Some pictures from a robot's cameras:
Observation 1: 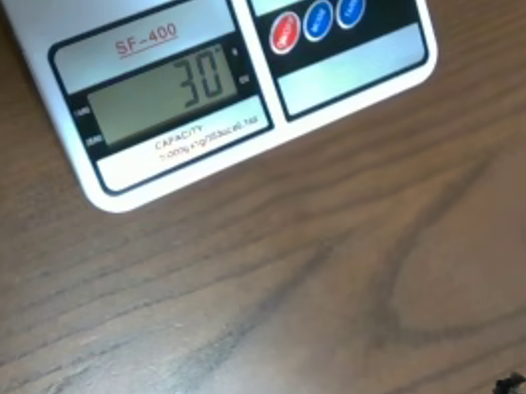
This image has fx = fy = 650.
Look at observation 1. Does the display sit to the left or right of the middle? left
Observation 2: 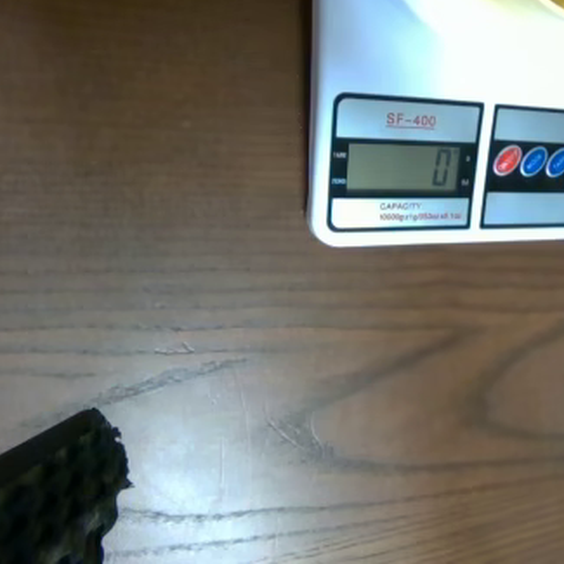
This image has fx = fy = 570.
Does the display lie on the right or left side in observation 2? right
